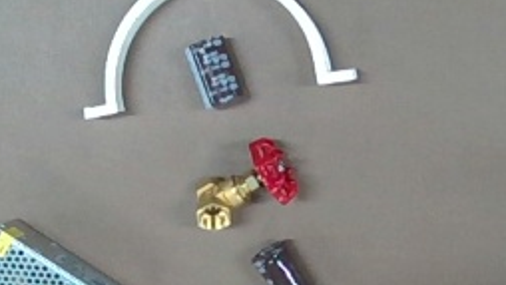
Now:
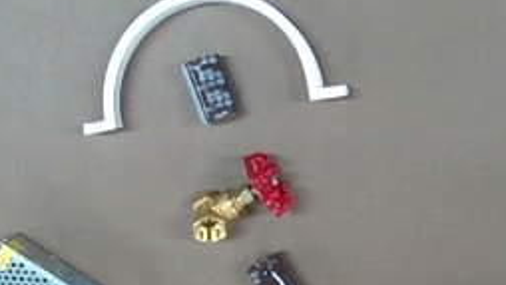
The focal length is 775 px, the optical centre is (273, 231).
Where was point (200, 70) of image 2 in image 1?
[204, 53]
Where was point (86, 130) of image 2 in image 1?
[87, 114]
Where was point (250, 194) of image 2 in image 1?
[255, 181]
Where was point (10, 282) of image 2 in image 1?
[10, 269]
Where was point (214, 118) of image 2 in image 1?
[218, 102]
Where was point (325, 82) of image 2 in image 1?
[333, 66]
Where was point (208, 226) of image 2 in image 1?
[212, 213]
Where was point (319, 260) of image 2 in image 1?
[326, 248]
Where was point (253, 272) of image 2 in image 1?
[258, 260]
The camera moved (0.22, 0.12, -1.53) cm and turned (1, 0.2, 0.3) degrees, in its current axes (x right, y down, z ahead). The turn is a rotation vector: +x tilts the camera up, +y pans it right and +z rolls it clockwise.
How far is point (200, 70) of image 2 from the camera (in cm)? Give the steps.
In image 1: (204, 53)
Lens distortion: small
With the camera's turn undone = (204, 53) rotated by (-1, -0.2, -0.3) degrees = (201, 67)
Parallax in y = 67 - 70 = -3 px, too small to triangulate
Depth: about 56.3 cm
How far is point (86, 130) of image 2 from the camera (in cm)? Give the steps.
In image 1: (87, 114)
Lens distortion: small
With the camera's turn undone = (87, 114) rotated by (-1, -0.2, -0.3) degrees = (84, 129)
Parallax in x = 84 - 86 = -2 px, too small to triangulate
Depth: about 57.9 cm
